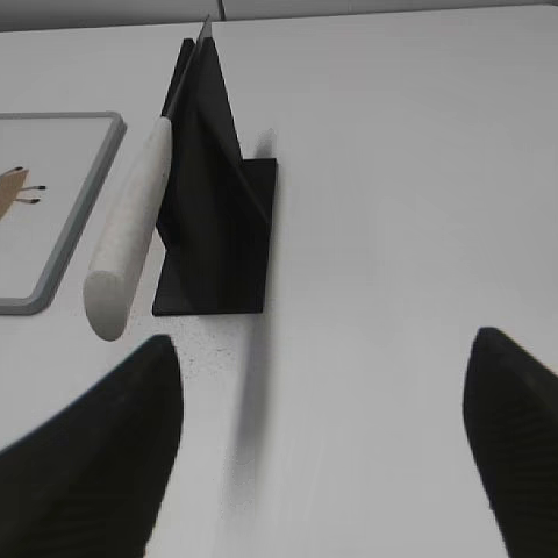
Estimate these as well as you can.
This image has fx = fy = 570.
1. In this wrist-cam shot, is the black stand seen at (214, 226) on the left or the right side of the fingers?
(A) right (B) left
B
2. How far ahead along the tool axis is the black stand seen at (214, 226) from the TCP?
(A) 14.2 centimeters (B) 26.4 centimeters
B
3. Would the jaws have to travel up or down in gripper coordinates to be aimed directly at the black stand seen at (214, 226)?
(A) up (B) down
B
